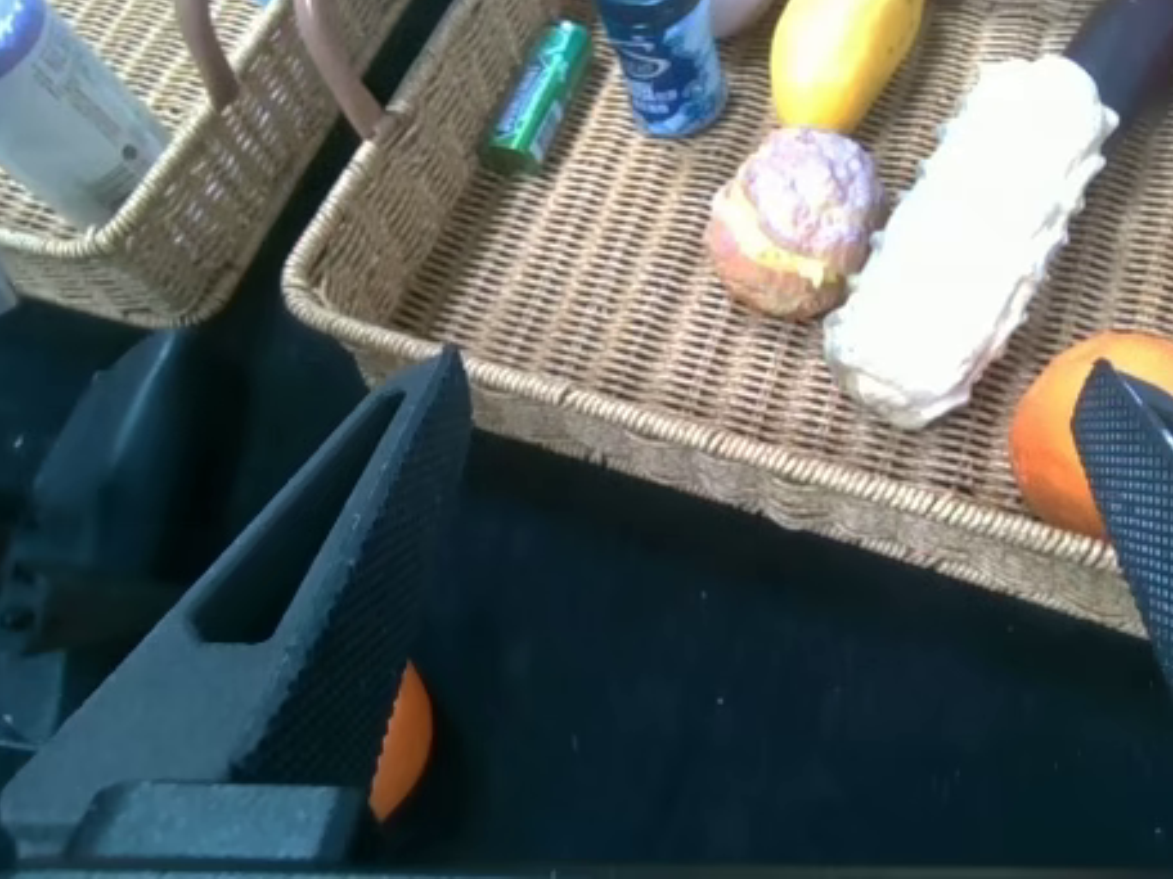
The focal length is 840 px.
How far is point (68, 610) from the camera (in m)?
0.288
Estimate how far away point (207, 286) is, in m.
0.401
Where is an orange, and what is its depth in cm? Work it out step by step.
Pixel: (410, 736)
Opposite edges: (387, 818), (423, 686)
Size in pixels = √((423 − 387)² + (818 − 686)²) = 137 px
Actual size ≈ 4.5 cm
Depth = focal length × actual size ÷ size in pixels = 840 × 4.5 ÷ 137 = 27.6 cm
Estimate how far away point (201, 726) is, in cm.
7.1
